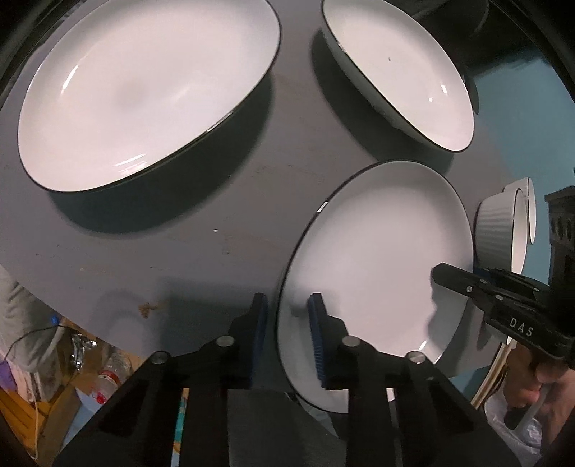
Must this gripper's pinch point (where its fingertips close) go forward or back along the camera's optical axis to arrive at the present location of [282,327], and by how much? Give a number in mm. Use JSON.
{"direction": "back", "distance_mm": 31}

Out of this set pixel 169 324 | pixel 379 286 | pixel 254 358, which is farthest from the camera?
pixel 379 286

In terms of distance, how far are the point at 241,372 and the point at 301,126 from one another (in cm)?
11.8

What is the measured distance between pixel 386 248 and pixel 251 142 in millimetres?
96

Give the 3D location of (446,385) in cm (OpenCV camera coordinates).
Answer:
(5.0, 4.5, 4.3)

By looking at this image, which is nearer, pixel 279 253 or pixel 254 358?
pixel 254 358

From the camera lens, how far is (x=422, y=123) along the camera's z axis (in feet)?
0.402

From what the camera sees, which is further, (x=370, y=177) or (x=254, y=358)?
(x=370, y=177)

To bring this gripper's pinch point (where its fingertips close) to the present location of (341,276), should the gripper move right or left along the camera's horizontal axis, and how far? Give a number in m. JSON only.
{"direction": "right", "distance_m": 0.030}

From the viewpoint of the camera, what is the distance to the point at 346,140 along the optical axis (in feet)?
0.386

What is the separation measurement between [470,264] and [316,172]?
137 millimetres

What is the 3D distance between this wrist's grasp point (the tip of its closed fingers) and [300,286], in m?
0.028

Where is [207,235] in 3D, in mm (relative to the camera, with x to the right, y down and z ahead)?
(-38, -3, 101)

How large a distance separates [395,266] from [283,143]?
3.84 inches

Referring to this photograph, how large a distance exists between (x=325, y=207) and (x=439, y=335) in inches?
5.45

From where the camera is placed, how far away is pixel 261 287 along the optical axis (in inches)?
4.41

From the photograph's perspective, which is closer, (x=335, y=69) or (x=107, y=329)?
(x=107, y=329)

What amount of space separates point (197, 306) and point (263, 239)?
0.049m

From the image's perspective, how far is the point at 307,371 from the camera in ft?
0.338

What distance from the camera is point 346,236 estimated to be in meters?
0.112

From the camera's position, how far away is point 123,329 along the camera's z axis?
91mm

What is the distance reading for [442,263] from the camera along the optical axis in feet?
0.426

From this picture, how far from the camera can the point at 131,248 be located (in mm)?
90

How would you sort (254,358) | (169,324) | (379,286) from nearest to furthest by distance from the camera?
(254,358) < (169,324) < (379,286)

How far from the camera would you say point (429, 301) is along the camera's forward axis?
0.435 feet

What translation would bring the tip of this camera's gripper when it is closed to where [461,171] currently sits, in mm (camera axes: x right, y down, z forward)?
(173, -103, 26)

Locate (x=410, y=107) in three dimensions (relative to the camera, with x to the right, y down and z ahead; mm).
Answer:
(93, -99, 121)
